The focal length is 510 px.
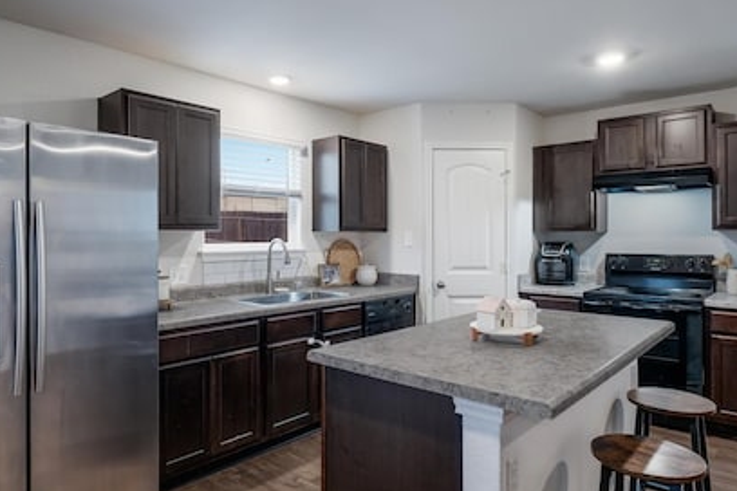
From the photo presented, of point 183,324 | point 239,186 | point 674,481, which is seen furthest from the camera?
point 239,186

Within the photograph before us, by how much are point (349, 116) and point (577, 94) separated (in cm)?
200

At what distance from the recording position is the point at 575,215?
15.1 ft

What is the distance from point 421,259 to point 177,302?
6.83 ft

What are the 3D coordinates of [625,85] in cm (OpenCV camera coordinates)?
(202, -126, 406)

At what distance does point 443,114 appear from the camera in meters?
4.54

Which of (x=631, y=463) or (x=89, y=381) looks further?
(x=89, y=381)

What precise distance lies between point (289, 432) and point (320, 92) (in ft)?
8.49

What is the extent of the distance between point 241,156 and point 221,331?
1506mm

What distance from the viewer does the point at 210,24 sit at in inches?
108

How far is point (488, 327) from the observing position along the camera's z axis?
2095 millimetres

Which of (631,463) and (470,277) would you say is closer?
(631,463)

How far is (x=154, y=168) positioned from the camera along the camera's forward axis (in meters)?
2.36

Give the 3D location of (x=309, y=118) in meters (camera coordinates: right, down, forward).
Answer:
(-0.51, -1.11, 4.41)

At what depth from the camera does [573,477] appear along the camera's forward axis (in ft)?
6.54

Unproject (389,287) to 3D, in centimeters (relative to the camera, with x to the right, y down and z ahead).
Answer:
(18, 37, 448)

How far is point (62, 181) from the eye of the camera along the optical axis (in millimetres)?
2053

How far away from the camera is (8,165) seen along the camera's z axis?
1.90m

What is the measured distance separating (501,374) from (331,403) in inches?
26.5

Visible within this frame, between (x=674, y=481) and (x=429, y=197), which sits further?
(x=429, y=197)

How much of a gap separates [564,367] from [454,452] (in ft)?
1.48

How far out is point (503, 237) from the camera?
453 centimetres

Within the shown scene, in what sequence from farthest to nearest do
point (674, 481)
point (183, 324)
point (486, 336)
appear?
point (183, 324) → point (486, 336) → point (674, 481)
